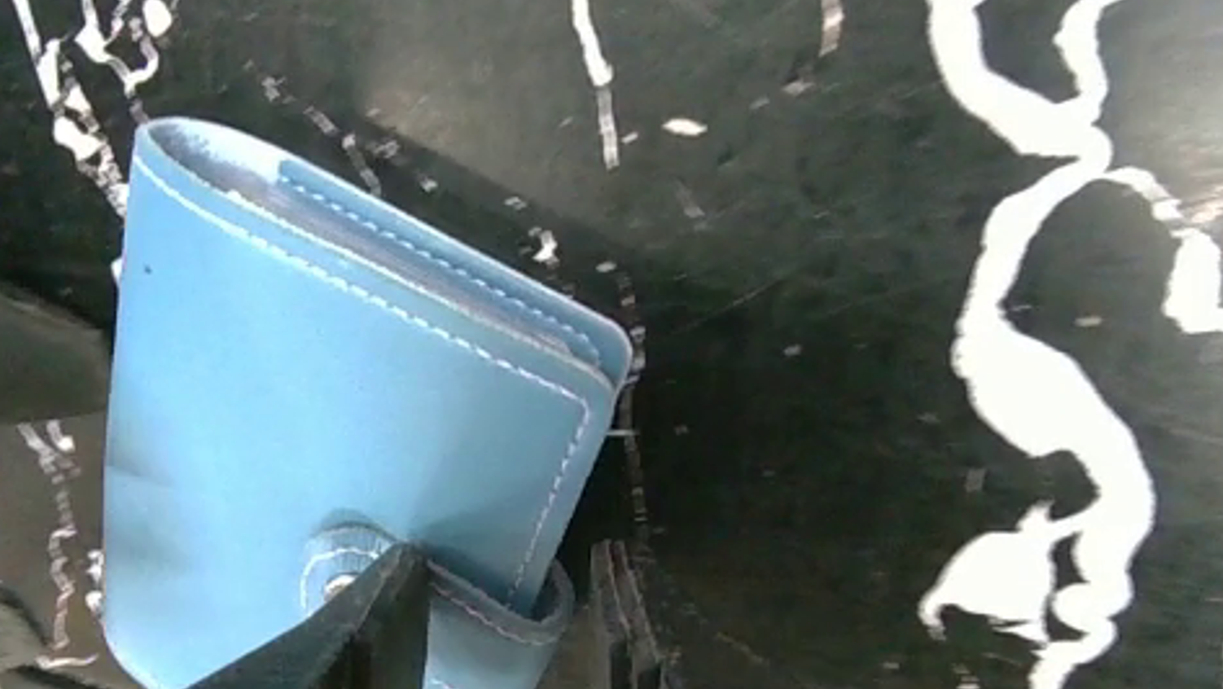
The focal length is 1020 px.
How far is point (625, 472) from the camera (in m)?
0.150
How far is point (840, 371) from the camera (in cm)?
13.0
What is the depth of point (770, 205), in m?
0.124
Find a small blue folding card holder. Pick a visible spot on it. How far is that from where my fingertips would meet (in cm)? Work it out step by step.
Where the fingertips would meet: pixel (508, 559), depth ≈ 14.9 cm
Small blue folding card holder: pixel (340, 384), depth ≈ 13.8 cm
Forward = object depth − fingertip depth = 13.8 − 14.9 = -1.1 cm
Right of the fingertips ≈ -2.2 cm
Down from the fingertips ≈ -2.5 cm
Straight-line distance = √(forward² + right² + down²) = √((-1.1)² + (-2.2)² + (-2.5)²) = 3.5 cm
